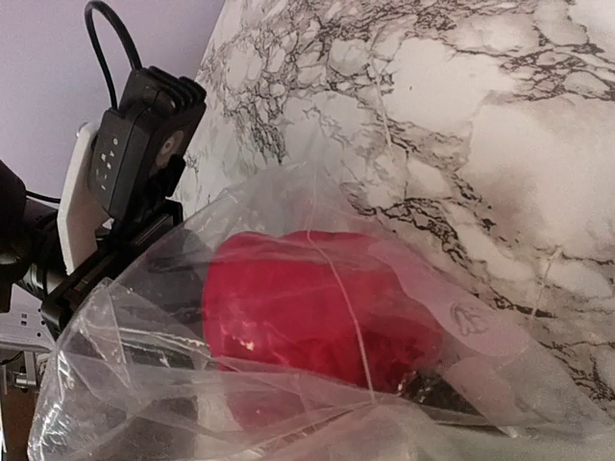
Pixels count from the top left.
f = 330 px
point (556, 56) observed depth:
7.7 cm
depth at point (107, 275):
12.6 cm
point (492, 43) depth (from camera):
9.7 cm
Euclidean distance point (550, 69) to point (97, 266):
19.1 cm
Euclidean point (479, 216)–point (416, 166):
3.5 cm
